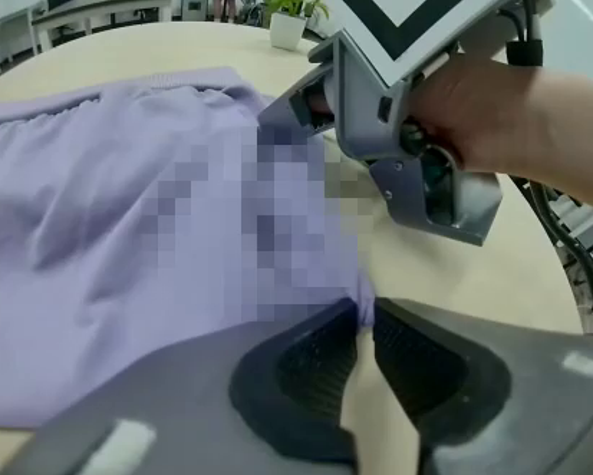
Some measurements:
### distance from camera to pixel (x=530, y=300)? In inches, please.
5.1

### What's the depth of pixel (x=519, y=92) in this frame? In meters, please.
0.042

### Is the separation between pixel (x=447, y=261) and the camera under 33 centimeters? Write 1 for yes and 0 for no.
1

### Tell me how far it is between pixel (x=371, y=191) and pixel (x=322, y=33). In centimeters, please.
476.1

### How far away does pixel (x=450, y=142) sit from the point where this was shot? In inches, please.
3.0

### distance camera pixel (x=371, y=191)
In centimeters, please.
17.1

